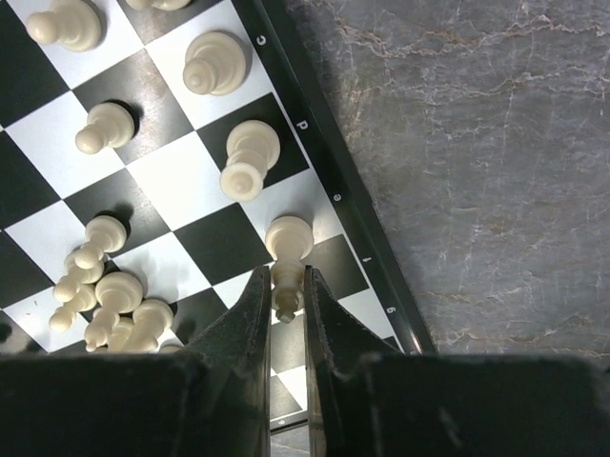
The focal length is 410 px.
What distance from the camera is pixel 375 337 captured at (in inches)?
3.37

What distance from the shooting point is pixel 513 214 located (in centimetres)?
18.7

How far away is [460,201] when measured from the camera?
0.183 metres

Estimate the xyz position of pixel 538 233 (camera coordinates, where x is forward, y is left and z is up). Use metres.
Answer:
(0.192, -0.109, -0.002)

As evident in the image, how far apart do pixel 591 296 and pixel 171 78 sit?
222 millimetres

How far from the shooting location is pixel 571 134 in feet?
0.556

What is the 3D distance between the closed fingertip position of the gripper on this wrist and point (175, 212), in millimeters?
55

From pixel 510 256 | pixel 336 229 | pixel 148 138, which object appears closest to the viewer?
pixel 148 138

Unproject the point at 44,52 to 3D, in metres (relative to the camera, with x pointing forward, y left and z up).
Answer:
(0.135, 0.088, 0.059)

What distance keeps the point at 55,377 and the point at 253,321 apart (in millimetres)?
62

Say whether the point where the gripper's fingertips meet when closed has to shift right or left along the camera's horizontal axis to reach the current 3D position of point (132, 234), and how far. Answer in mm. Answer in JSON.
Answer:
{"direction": "left", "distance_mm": 66}

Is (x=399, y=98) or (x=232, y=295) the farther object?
(x=232, y=295)

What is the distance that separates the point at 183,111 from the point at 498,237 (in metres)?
0.149

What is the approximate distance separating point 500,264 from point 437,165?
0.064 metres

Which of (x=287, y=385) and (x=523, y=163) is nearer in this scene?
(x=523, y=163)

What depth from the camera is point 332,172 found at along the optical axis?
15.8 cm

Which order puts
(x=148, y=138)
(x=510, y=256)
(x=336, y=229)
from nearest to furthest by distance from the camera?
(x=148, y=138), (x=336, y=229), (x=510, y=256)

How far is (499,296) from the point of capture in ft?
0.689

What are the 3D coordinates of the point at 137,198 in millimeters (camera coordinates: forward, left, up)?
(161, 67, 12)

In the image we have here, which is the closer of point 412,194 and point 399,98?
point 399,98

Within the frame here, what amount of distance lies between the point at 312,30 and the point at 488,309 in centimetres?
16.1

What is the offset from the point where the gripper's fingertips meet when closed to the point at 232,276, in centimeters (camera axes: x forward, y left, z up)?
(3.1, 2.6, -0.3)

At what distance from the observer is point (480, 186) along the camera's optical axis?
0.591 feet

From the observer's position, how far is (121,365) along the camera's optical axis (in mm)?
33

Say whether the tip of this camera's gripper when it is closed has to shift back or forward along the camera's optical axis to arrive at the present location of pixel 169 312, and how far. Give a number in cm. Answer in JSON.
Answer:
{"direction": "forward", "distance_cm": 3.7}

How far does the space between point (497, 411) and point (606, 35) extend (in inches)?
6.90

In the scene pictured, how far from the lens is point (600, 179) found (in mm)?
179
